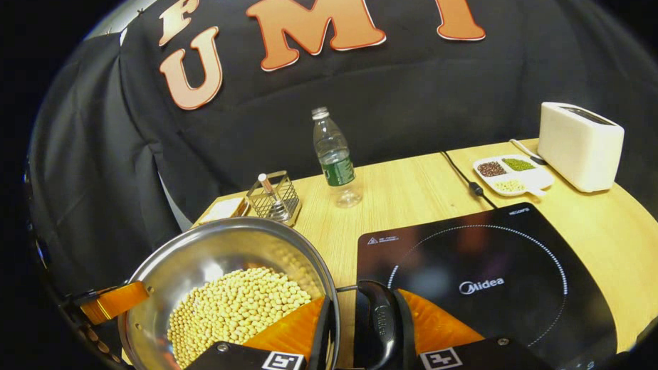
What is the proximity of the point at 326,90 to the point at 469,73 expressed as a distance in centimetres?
45.6

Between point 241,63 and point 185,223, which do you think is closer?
point 241,63

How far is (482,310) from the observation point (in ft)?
0.498

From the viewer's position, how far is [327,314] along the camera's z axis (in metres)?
0.109

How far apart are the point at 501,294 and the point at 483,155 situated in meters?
0.492

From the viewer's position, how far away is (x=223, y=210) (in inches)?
23.64

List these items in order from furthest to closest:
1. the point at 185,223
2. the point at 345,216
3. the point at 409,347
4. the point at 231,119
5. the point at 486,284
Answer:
the point at 185,223 → the point at 231,119 → the point at 345,216 → the point at 486,284 → the point at 409,347

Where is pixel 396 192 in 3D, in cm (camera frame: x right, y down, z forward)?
(15.3, 1.9, 50.2)

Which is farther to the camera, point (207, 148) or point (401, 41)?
point (207, 148)

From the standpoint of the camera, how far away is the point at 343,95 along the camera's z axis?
2.071ft

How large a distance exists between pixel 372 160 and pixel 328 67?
364 millimetres

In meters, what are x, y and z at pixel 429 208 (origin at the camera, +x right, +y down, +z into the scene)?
(0.195, 0.050, 0.410)

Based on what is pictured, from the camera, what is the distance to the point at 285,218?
49.6 centimetres

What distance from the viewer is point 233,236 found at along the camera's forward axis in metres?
0.252

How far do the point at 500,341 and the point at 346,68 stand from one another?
0.706 meters

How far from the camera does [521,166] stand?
38.6 cm

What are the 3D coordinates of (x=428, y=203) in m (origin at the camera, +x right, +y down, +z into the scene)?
(0.199, 0.042, 0.425)

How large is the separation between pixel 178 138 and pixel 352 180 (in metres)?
0.797

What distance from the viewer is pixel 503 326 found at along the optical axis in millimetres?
123

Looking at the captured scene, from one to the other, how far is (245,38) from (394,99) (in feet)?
1.768

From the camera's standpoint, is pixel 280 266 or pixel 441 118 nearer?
pixel 280 266

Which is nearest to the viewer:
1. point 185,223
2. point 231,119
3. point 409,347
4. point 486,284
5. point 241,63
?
point 409,347

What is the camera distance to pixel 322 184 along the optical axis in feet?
2.163
